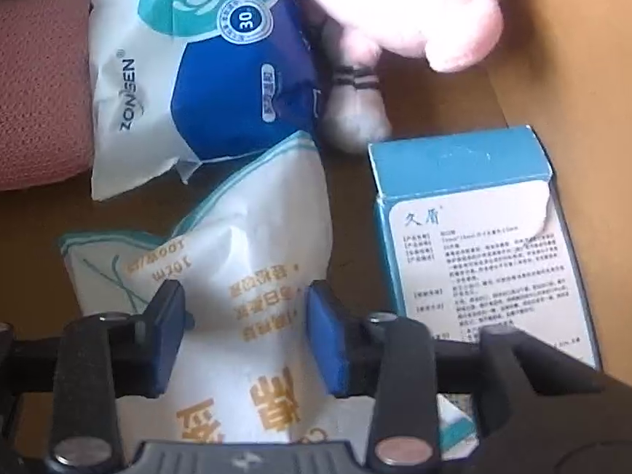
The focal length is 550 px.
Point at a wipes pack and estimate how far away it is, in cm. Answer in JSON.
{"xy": [196, 63], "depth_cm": 19.4}
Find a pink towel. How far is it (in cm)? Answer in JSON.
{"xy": [7, 92], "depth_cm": 20.9}
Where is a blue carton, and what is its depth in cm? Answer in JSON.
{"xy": [473, 245], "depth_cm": 17.7}
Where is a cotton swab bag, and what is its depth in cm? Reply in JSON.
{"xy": [240, 274], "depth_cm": 13.9}
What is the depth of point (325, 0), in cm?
20.6
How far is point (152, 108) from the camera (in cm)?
19.3
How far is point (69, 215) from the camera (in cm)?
21.7
